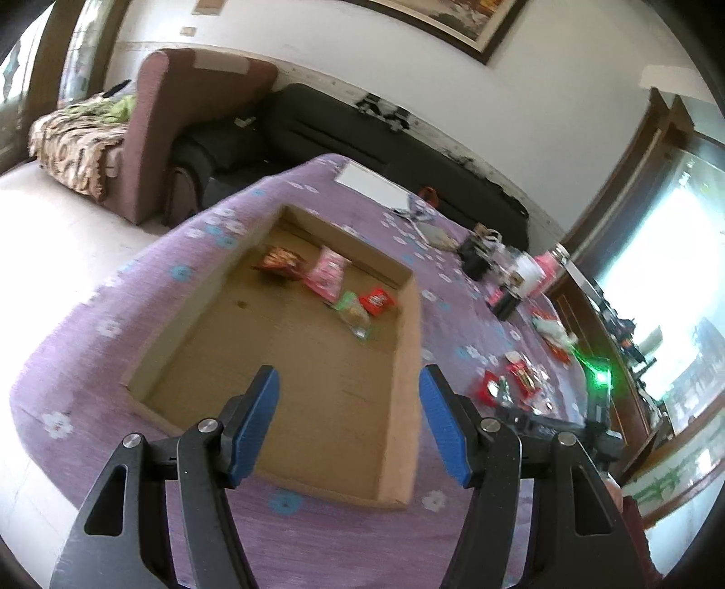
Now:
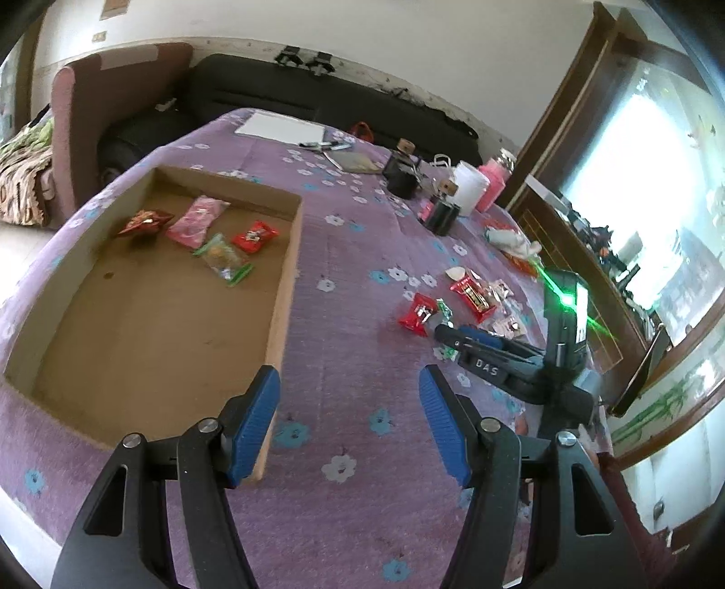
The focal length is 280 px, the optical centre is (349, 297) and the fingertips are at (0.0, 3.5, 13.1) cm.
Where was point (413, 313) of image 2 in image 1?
[484, 386]
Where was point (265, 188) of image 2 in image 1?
[382, 255]
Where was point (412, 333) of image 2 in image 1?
[483, 402]
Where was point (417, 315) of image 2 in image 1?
[486, 388]
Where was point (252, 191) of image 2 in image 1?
[371, 255]
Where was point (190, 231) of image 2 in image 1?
[327, 284]
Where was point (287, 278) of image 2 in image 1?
[407, 346]
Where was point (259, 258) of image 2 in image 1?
[378, 322]
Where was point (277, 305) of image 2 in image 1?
[399, 368]
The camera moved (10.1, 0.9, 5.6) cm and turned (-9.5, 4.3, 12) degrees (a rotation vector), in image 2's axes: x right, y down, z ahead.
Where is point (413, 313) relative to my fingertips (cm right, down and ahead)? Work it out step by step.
Match in image 1: (484, 386)
Lens distortion: too large to triangulate
Depth by eye ≈ 29.0 cm
Right of the camera ≈ 6.8 cm
Down from the camera ≈ 1.7 cm
From the fingertips = (right, down, depth) - fingertips = (6.8, 1.7, 29.0) - (0.0, 3.5, 13.1) = (6.8, -1.8, 15.9) cm
Between the fingers? no
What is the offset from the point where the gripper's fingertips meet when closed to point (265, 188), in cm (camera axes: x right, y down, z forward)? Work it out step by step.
Match in image 1: (382, 255)
Lens distortion: too large to triangulate
Depth by eye ≈ 29.8 cm
Right of the camera ≈ -9.8 cm
Down from the camera ≈ -12.7 cm
From the fingertips = (right, down, depth) - fingertips = (-9.8, -12.7, 29.8) - (0.0, 3.5, 13.1) = (-9.8, -16.2, 16.7) cm
Between the fingers? no
